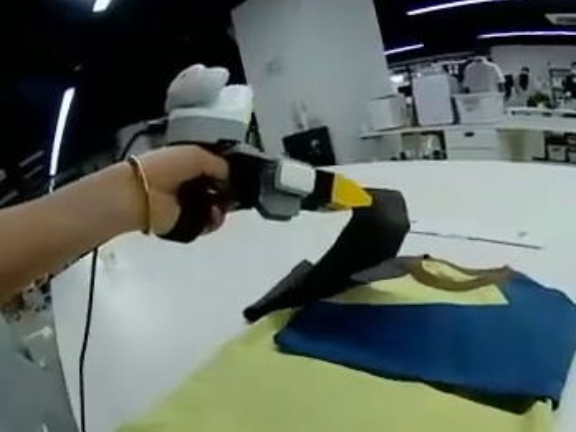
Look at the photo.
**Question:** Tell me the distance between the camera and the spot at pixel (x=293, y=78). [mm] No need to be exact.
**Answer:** 3152

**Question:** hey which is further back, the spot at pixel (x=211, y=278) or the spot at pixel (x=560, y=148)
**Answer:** spot at pixel (x=560, y=148)

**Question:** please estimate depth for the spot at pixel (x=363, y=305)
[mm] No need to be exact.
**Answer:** 382

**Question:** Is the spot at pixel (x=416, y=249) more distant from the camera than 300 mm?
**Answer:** yes

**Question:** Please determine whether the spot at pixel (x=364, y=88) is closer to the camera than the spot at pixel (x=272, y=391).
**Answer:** no

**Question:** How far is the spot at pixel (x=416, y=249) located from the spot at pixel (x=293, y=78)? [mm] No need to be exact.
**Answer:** 2989

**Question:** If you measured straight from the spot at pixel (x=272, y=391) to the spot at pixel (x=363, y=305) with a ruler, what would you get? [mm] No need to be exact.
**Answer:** 148

